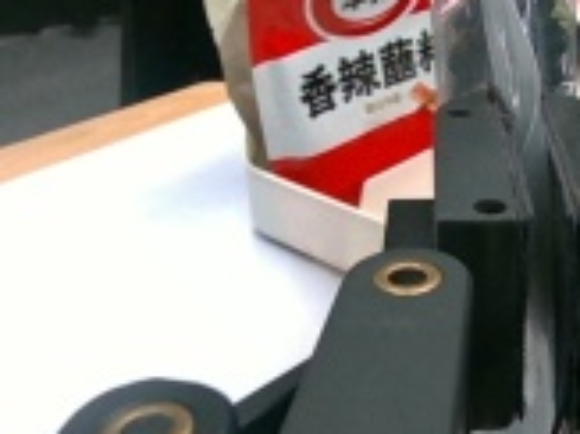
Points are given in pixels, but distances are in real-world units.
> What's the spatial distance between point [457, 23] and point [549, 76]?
1.7 centimetres
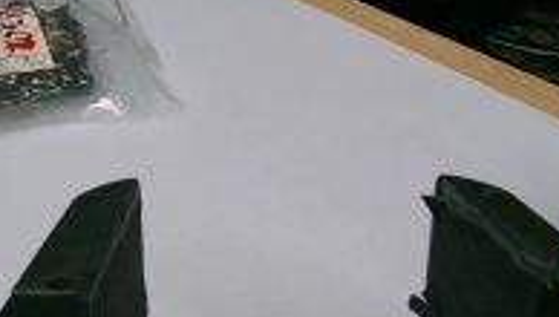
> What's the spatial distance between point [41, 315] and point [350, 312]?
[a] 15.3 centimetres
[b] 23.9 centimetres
[b]
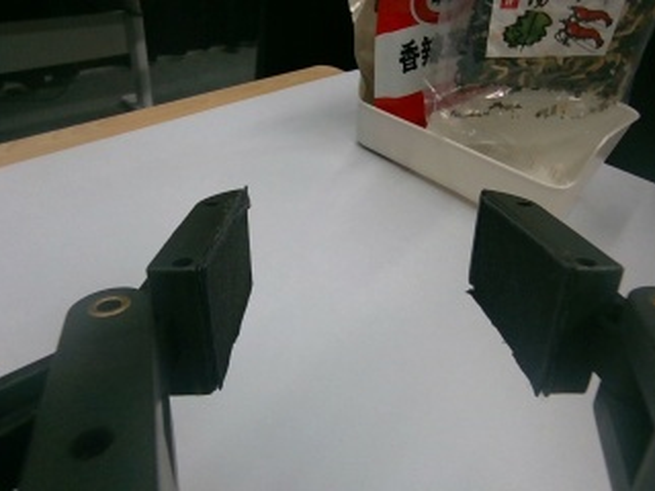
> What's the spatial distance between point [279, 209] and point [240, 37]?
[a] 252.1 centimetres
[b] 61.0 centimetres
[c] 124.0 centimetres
[a]
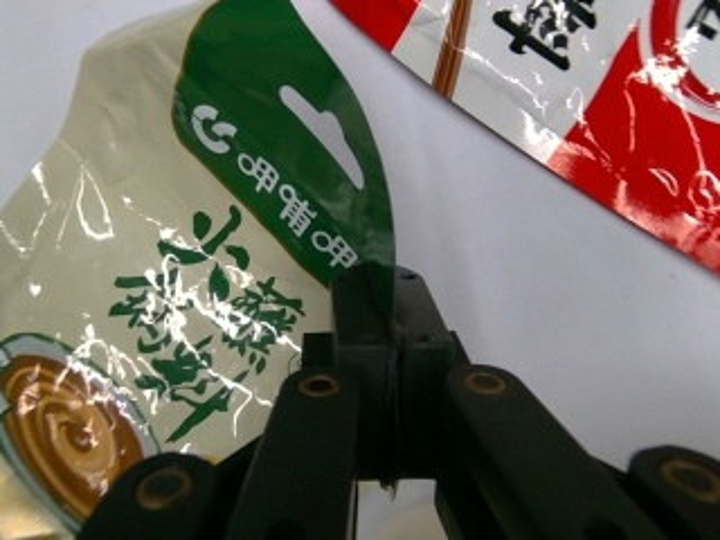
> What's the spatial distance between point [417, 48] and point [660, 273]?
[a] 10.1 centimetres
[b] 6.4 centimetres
[a]
